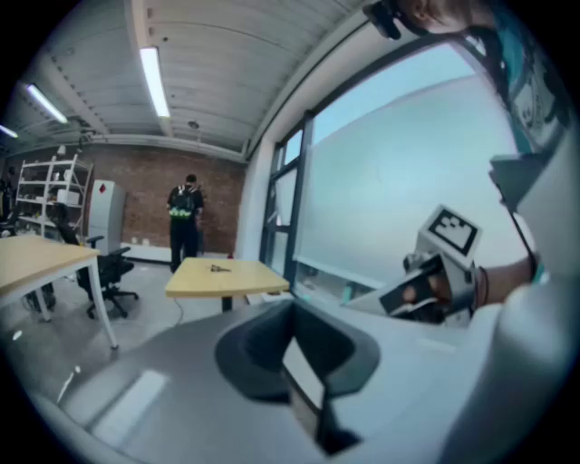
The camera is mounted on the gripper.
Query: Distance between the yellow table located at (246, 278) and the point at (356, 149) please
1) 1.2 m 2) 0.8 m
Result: 1) 1.2 m
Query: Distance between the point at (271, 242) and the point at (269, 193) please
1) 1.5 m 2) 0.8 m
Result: 2) 0.8 m
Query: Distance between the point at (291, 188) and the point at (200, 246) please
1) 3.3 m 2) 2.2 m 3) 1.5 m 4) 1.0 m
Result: 2) 2.2 m
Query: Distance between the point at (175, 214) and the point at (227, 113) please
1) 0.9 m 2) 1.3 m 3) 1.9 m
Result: 3) 1.9 m
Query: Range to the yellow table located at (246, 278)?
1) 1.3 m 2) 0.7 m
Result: 2) 0.7 m
